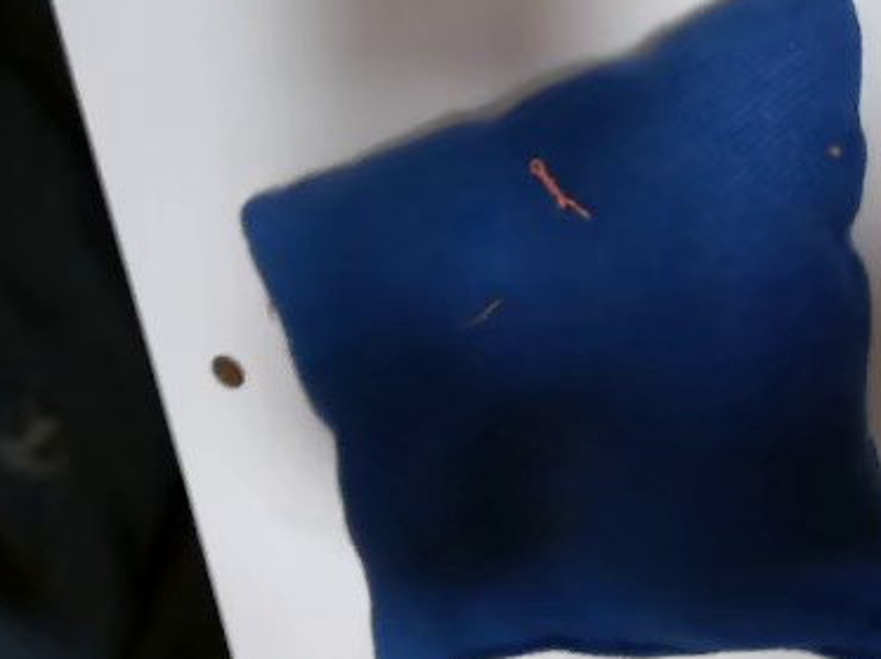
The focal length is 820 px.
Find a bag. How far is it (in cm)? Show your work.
Position in the image: (605, 364)
Edge pixels: (317, 408), (868, 326)
Size in the image = √((868 - 317)² + (408 - 326)²) = 557 px
True size ≈ 10.2 cm
Distance = focal length × true size / size in the image = 820 × 10.2 / 557 = 15.0 cm
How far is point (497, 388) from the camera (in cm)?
14.9
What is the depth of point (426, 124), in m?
0.143
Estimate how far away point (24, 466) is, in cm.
28.0
